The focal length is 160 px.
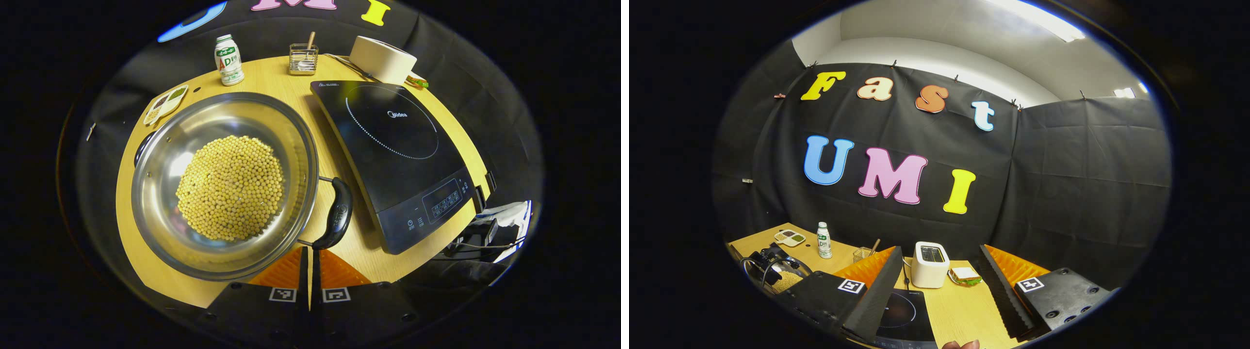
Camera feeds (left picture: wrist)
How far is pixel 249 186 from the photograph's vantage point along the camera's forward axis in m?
0.21

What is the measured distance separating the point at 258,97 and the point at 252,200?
173mm

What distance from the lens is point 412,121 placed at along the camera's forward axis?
0.751ft

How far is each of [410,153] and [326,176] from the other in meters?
0.14

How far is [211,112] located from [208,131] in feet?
0.13

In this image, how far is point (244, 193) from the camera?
204 millimetres

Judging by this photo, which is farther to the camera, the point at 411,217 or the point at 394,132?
the point at 394,132

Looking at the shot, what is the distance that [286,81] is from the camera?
33.9 centimetres

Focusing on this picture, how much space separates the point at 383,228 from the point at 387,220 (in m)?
0.01

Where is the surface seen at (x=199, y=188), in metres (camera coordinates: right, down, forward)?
(-0.170, 0.018, 0.198)

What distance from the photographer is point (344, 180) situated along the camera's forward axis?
237mm

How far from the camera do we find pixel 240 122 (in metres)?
0.23

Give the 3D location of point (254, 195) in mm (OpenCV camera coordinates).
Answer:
(-77, 27, 204)

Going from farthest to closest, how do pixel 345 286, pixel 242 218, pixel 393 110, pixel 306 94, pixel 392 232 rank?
1. pixel 306 94
2. pixel 393 110
3. pixel 242 218
4. pixel 392 232
5. pixel 345 286

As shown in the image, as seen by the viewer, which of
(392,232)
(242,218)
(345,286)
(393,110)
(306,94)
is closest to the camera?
(345,286)

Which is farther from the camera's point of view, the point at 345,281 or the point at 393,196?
the point at 393,196

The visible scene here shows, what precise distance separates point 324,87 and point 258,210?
0.26 meters

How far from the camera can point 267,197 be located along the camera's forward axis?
0.674 feet

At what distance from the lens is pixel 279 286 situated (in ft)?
0.23

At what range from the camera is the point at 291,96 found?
0.31 m

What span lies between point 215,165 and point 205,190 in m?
0.05

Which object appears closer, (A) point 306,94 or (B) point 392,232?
(B) point 392,232

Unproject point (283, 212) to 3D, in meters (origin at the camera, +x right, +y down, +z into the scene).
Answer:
(-0.035, 0.050, 0.199)
